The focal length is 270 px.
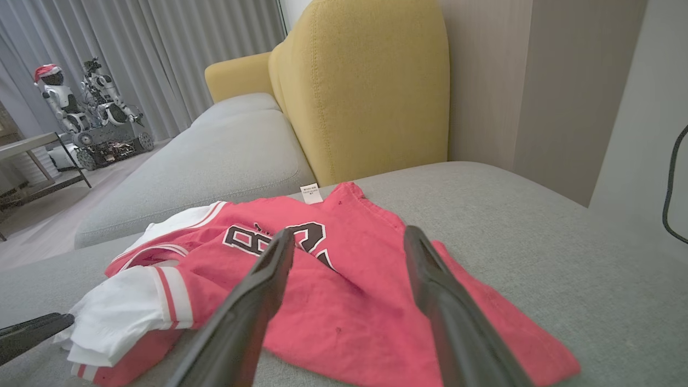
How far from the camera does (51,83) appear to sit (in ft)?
8.65

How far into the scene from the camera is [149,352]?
0.19m

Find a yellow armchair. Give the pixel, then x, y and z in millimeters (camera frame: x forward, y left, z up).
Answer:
(366, 78), at (519, -42, 213)

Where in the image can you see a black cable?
[671,177]

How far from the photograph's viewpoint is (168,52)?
308.8 cm

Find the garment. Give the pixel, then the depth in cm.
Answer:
[366, 302], 20.8 cm

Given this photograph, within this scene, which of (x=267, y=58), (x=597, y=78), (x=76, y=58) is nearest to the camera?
(x=597, y=78)

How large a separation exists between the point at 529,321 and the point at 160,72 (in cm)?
397.4

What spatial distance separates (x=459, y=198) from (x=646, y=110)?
0.45 meters

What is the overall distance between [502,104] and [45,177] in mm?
3687

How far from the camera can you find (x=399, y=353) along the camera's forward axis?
0.573ft

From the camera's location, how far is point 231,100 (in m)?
2.34

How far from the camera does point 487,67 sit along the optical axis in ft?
1.64

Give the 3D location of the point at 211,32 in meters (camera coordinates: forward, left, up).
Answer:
(3.128, 1.488, 1.814)

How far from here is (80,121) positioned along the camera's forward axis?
2818 millimetres

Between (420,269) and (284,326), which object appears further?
(284,326)

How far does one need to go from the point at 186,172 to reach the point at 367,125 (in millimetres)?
474

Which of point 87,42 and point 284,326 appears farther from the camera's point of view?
point 87,42

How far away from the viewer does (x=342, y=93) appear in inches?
20.56

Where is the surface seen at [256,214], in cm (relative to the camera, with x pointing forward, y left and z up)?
(33.5, 10.9, -2.6)
